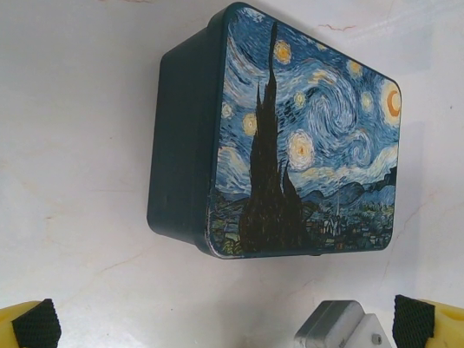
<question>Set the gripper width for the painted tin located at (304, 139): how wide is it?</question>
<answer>126 millimetres</answer>
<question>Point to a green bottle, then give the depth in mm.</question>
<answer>The camera can't see the green bottle from here.</answer>
